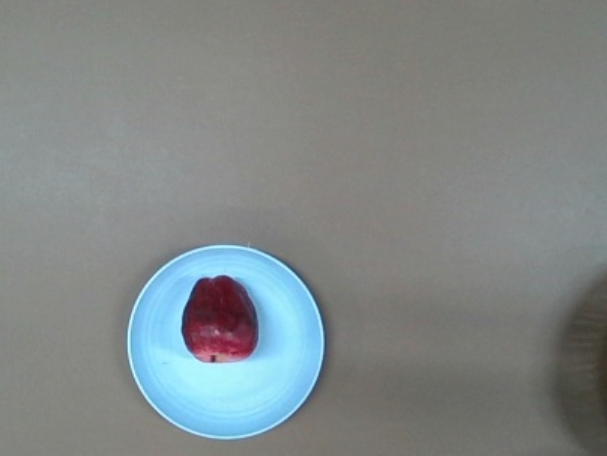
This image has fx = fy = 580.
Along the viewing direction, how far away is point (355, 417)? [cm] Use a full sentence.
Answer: Point (355, 417) sits 61.1 cm from the camera.
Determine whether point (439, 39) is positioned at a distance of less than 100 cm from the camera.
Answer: yes
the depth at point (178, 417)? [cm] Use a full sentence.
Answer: In camera coordinates, point (178, 417) has a depth of 58.3 cm.
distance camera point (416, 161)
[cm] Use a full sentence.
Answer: The distance between the lens and point (416, 161) is 61.5 cm.
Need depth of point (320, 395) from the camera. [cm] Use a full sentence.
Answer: From the viewpoint of this photo, point (320, 395) is 61.0 cm away.
